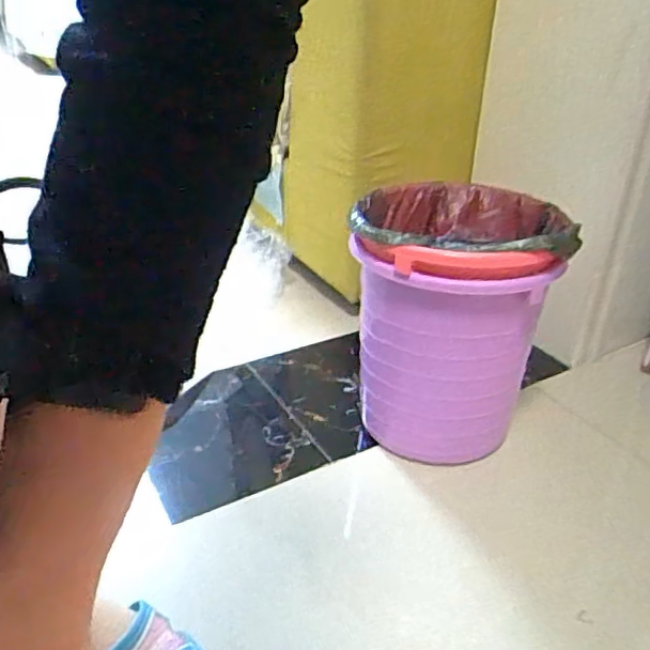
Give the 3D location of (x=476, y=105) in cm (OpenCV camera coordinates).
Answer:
(24.3, -35.3, 101.6)

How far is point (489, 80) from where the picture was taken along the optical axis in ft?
3.31

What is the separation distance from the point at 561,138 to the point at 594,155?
0.217 feet

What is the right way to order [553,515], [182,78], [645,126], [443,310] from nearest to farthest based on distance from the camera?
[182,78] < [443,310] < [645,126] < [553,515]

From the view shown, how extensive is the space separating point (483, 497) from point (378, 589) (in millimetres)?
362

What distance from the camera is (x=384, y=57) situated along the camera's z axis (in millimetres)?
926

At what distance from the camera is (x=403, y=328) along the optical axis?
698 mm

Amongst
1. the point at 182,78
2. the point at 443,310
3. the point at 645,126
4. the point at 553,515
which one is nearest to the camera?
the point at 182,78

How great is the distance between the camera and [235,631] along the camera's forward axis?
0.60 metres

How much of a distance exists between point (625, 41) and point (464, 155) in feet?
0.99

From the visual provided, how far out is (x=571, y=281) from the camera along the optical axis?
3.206ft

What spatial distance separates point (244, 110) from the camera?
0.821ft

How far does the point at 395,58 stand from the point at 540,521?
2.341ft

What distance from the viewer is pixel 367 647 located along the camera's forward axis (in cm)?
59.9

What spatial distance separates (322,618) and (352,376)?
1.278 ft

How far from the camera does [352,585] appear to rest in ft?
2.16

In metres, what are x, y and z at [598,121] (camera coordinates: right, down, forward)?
(0.387, -0.288, 0.895)

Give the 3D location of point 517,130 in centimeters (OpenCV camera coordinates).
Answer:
(31.1, -31.2, 101.8)

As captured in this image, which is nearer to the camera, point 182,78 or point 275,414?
point 182,78

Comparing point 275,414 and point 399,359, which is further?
point 275,414

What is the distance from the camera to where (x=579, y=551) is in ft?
2.86

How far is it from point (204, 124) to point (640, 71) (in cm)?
76.3
